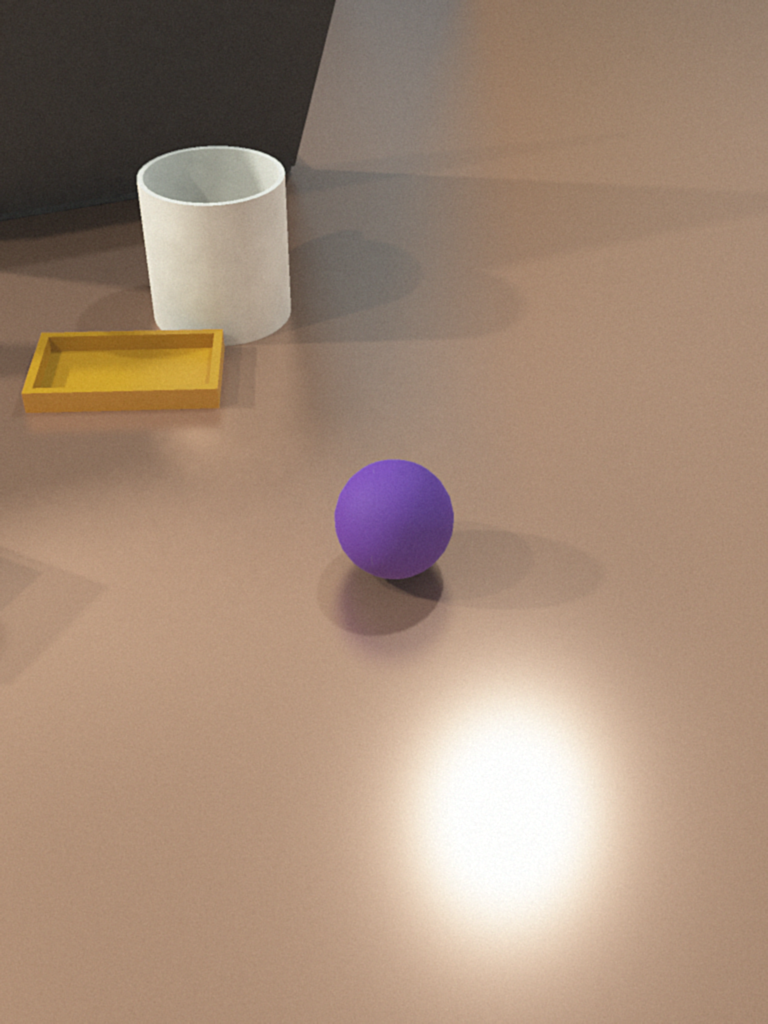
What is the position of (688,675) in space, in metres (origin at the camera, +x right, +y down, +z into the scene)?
(0.135, 0.072, 0.517)

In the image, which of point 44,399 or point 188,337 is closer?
point 44,399

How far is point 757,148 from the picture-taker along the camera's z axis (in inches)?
39.02

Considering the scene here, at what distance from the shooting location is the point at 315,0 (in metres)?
0.769

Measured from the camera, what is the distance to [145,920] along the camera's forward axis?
0.421m

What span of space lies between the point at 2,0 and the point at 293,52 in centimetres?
20.6

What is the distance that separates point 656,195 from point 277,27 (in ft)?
1.061

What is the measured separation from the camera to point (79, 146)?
0.822 meters

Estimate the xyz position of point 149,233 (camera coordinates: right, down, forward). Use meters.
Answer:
(-0.141, -0.168, 0.704)

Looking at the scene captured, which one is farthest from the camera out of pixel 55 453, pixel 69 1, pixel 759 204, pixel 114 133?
pixel 759 204

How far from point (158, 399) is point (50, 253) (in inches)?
8.78

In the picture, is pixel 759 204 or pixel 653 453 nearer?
pixel 653 453

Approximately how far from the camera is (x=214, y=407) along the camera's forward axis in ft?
2.220

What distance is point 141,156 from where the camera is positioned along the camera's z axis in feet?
2.809

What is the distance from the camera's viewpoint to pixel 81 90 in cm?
77.0

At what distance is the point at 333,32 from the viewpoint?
1.227 m

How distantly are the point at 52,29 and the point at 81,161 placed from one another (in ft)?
0.437

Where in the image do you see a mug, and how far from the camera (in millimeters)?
(217,242), 688 millimeters
